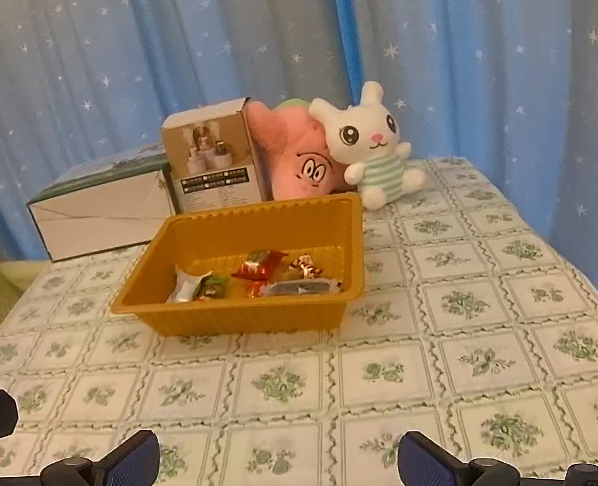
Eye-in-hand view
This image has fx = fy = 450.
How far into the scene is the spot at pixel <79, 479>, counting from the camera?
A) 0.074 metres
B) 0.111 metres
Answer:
A
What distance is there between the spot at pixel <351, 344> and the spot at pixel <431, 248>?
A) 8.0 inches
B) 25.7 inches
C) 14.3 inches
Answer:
A
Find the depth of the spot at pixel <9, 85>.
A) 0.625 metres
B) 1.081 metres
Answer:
B
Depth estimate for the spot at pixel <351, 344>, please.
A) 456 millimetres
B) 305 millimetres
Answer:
A
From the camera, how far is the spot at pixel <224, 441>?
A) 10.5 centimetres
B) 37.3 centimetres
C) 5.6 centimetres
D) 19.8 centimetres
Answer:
B
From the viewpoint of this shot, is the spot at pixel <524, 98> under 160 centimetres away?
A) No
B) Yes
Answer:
B
